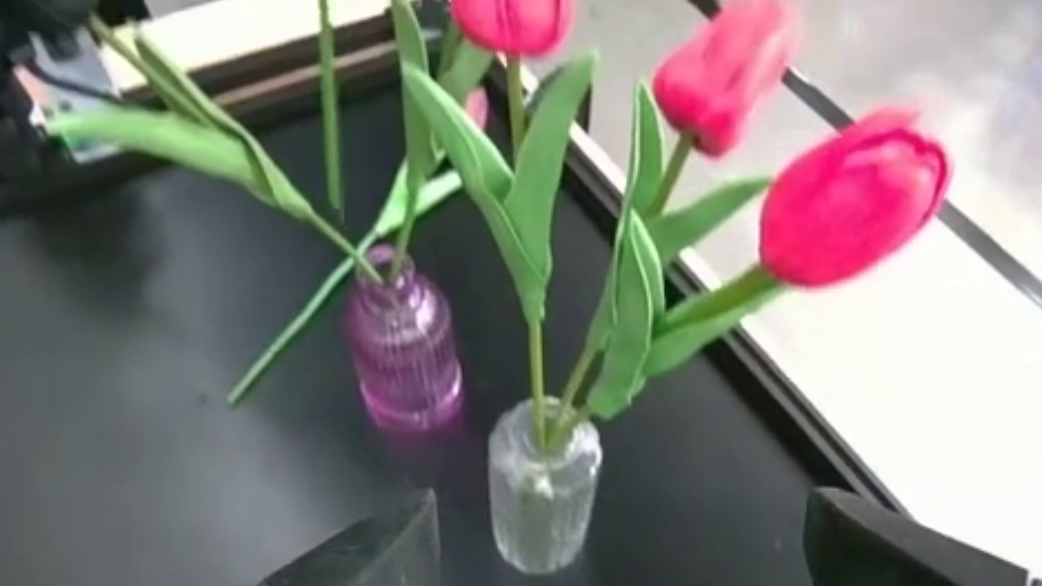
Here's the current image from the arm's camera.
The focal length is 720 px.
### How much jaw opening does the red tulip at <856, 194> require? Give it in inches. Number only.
1.1

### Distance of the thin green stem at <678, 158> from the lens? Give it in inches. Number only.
8.6

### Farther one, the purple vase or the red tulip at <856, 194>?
purple vase

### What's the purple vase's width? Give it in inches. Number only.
2.2

